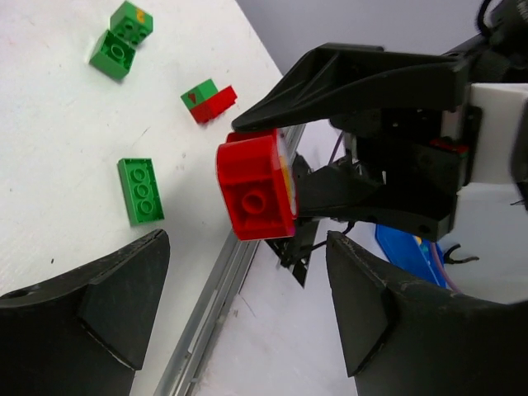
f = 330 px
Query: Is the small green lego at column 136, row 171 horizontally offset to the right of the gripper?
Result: no
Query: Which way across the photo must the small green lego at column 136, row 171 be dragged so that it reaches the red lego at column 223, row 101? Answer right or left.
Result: right
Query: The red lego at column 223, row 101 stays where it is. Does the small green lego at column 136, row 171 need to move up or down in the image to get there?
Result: up
